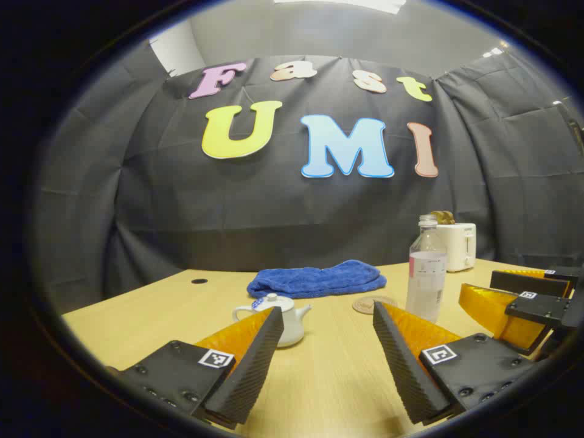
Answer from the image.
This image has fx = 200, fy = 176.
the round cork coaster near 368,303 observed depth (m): 0.358
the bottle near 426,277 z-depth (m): 0.219
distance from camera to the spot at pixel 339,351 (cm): 20.8
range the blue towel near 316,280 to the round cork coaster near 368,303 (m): 0.169
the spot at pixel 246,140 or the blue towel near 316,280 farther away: spot at pixel 246,140
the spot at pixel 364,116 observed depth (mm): 743
